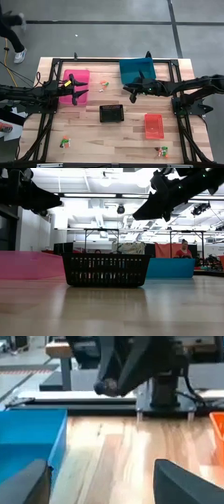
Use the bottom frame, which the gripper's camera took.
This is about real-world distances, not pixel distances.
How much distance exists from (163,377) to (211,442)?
0.177 meters

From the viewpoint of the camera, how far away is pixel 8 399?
3.391 metres

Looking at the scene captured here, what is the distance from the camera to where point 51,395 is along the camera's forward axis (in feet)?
2.773

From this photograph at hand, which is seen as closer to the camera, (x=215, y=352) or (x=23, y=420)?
(x=215, y=352)

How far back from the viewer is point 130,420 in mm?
710

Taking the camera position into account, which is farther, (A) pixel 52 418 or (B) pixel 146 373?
(A) pixel 52 418

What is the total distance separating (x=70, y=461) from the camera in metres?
0.551

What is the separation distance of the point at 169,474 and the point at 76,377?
1653 mm

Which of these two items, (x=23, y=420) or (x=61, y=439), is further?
(x=23, y=420)

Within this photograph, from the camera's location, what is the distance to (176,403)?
2.362 feet

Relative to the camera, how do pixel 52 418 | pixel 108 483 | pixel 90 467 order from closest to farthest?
pixel 108 483 < pixel 90 467 < pixel 52 418

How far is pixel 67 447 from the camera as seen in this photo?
0.600 metres

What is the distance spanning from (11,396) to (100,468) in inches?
124.40

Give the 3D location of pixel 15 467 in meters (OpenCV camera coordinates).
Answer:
(-0.166, 0.081, 0.531)

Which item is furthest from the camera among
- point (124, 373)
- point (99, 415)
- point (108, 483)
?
point (99, 415)

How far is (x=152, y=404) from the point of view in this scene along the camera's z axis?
0.722 meters

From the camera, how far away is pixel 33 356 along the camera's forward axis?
5.169m

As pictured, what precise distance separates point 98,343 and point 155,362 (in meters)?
0.069

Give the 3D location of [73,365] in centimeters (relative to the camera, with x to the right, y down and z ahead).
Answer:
(-22.5, -30.8, 180.5)

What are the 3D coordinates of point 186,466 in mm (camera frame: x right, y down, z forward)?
(117, 74, 526)

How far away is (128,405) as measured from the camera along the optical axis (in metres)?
0.767

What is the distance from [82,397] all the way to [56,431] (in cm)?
22.4

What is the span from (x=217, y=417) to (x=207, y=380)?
1.171 m
